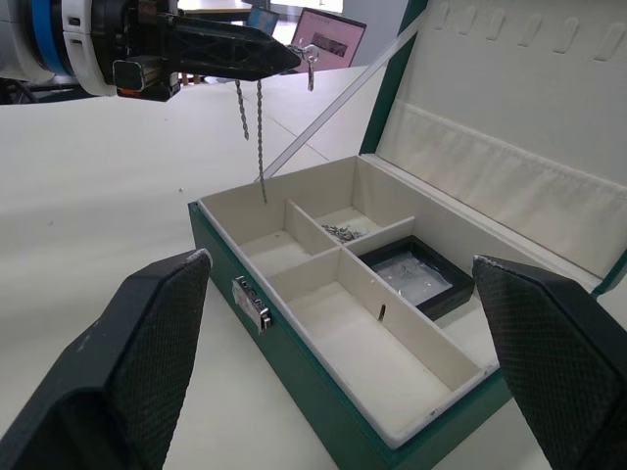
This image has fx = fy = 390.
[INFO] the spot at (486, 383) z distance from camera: 17.5 cm
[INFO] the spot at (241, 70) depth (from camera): 21.4 cm
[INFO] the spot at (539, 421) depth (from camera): 7.5 cm
